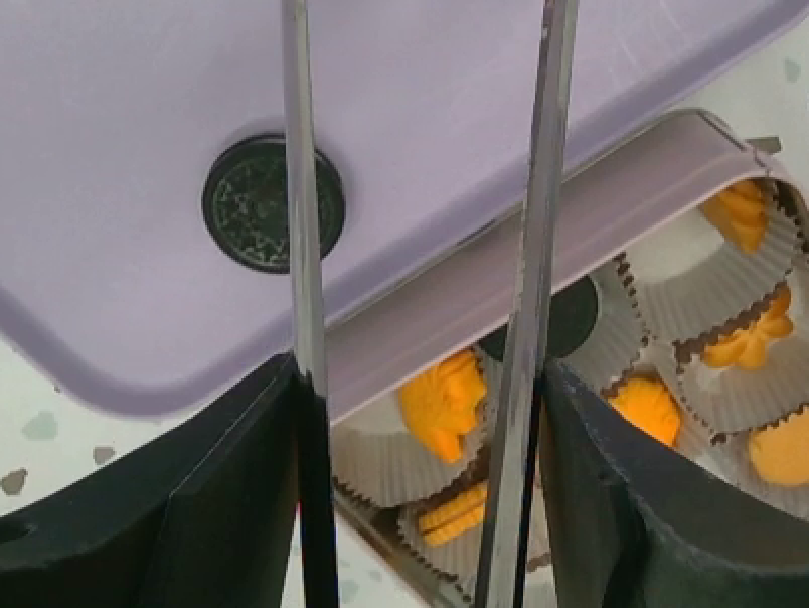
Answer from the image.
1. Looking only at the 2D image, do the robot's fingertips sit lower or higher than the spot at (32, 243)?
In the 2D image, the robot's fingertips appear lower than the spot at (32, 243).
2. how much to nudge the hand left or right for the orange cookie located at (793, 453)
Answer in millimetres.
141 mm right, approximately.
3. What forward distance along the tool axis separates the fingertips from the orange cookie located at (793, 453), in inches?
2.5 in.
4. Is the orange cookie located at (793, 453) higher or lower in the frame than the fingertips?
In the frame, the orange cookie located at (793, 453) appears lower than the fingertips.
